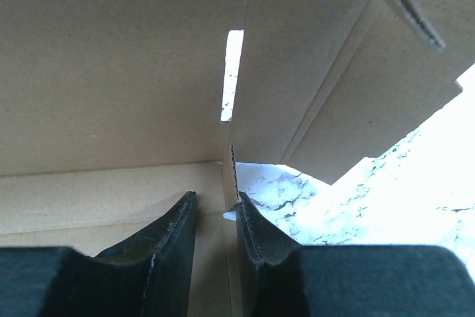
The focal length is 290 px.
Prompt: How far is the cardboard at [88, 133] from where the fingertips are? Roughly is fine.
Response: ~7 cm

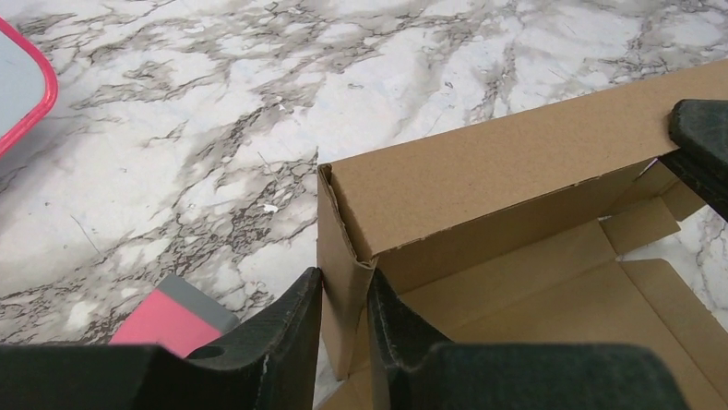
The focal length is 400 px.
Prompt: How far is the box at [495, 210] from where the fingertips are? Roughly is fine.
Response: ~6 cm

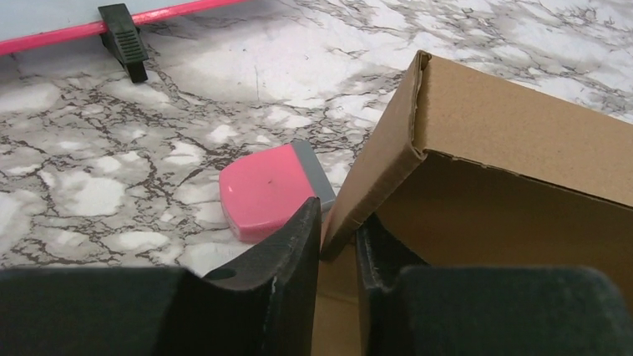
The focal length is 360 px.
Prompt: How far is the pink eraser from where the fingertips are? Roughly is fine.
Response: ~5 cm

